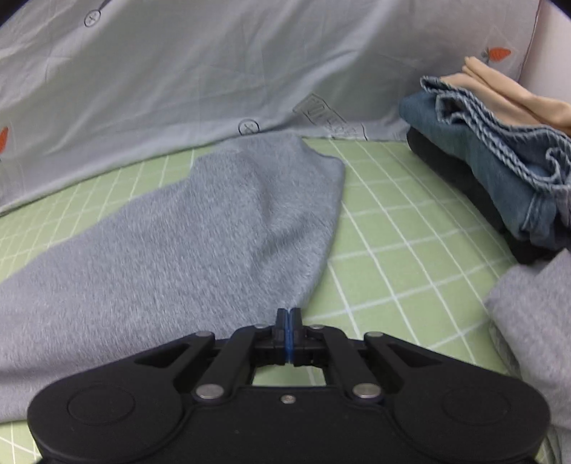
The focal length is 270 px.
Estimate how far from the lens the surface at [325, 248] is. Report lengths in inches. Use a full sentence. The surface at [325, 248] has a depth from the camera of 8.4 inches.
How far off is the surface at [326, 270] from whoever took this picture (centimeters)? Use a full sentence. The distance from the camera to the surface at [326, 270] is 20.4 centimeters.
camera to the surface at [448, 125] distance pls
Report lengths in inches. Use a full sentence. Relative to the camera, the surface at [448, 125] sits at a depth of 8.4 inches.
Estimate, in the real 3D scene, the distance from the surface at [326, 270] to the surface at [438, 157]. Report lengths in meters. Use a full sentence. The distance separating the surface at [326, 270] and the surface at [438, 157] is roughly 0.214 meters.
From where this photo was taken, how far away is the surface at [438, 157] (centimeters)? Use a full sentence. The surface at [438, 157] sits 28.3 centimeters from the camera.
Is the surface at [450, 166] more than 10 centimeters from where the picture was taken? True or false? true
